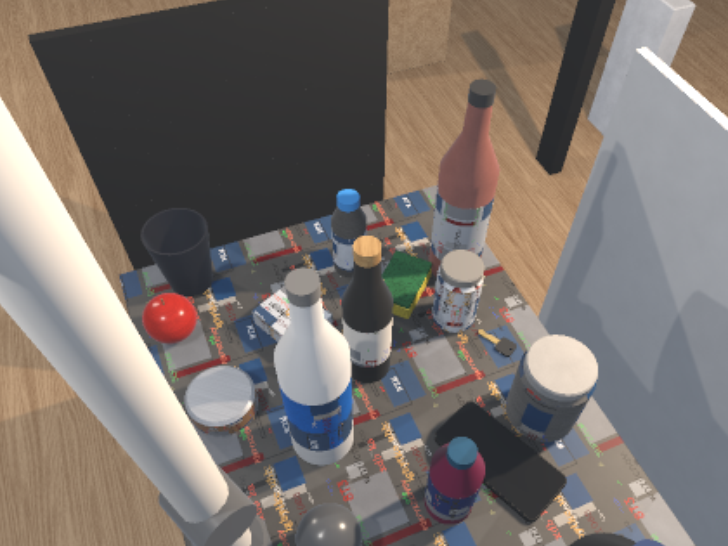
In this image, which is closer: the cup seen at x=175, y=238 or point x=456, y=520?
=> point x=456, y=520
In this image, which is closer: point x=52, y=321 or the bottle seen at x=467, y=181?
=> point x=52, y=321
In this image, which is closer: the jar seen at x=552, y=387 or point x=479, y=222?
=> the jar seen at x=552, y=387
Give the depth of point x=344, y=513 relative to the camera.
=> ~65.4 cm
At what distance from the camera does point x=368, y=472 appear?
=> ~74.7 cm
Along the viewing direction, how far away is point x=491, y=486?
=> ~72.6 cm
Give me the direct distance from the jar seen at x=552, y=387 to the cup seen at x=175, y=238.
=> ~55.1 cm
What's the as-the-crow-flies distance from point x=456, y=520 to the bottle seen at x=467, y=181?
=> ~40.2 cm
